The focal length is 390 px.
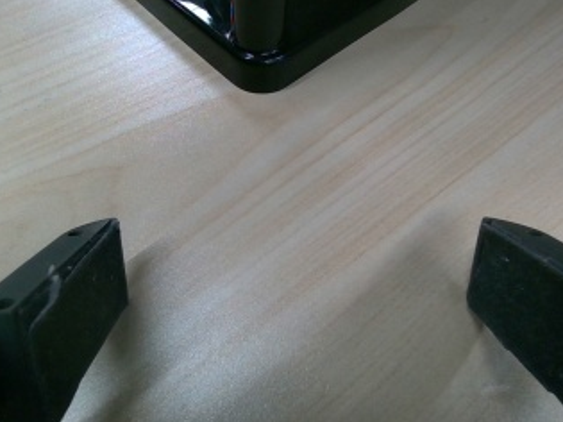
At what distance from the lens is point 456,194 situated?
0.117 meters

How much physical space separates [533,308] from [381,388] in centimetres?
3.8

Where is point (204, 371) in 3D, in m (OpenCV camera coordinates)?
(-0.018, 0.038, 0.091)

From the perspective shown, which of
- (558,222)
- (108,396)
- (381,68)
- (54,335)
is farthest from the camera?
(381,68)

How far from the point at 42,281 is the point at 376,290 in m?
0.077

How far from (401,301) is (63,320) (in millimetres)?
78

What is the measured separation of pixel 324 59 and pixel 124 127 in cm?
7.2

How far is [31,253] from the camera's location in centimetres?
10.1

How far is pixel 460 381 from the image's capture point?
0.094 m

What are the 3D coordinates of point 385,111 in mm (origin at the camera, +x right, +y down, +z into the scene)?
(34, -33, 130)

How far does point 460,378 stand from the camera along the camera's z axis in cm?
9.4

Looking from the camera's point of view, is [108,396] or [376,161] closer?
[108,396]

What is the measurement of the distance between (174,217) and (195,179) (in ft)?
0.044

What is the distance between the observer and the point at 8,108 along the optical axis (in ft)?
0.401

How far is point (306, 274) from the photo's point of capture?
0.103 metres

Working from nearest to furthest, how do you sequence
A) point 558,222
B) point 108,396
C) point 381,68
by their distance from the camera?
point 108,396, point 558,222, point 381,68

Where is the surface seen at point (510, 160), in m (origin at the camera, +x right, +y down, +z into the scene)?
(0.071, -0.016, 0.124)

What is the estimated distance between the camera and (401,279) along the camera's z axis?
0.342ft

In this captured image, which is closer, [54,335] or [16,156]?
[54,335]

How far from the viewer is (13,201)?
4.24 inches

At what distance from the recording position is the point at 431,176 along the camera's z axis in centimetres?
11.9

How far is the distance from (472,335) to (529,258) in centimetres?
3.4
